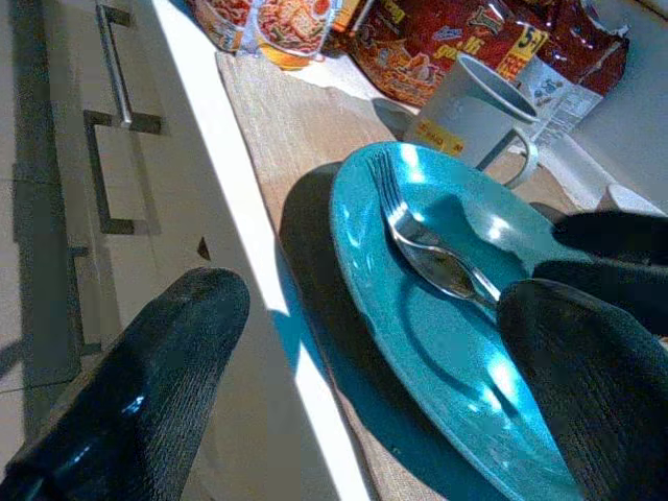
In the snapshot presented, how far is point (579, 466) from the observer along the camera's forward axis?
71 millimetres

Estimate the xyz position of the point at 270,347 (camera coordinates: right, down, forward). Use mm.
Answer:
(-27, 38, 176)

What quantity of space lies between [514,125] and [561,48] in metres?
0.253

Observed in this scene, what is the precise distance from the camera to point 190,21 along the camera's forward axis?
31.8cm

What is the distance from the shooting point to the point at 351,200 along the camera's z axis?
0.692 feet

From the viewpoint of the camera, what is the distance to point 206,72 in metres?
0.282

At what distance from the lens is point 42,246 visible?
2.908 ft

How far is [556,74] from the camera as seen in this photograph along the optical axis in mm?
491

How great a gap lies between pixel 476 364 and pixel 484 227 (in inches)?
4.65

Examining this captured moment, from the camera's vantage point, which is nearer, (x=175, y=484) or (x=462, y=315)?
(x=175, y=484)

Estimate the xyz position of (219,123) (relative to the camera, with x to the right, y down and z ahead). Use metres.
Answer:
(-0.070, -0.078, 0.251)

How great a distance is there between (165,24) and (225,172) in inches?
6.09

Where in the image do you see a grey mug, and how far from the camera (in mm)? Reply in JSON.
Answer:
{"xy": [470, 110], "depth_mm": 312}

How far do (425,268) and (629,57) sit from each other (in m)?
0.537

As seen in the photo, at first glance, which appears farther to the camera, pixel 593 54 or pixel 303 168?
pixel 593 54

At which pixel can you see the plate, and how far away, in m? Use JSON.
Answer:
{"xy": [438, 356], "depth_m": 0.205}

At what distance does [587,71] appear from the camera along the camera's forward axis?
505 mm

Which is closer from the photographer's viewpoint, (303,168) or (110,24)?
(303,168)

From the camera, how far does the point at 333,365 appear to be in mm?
174
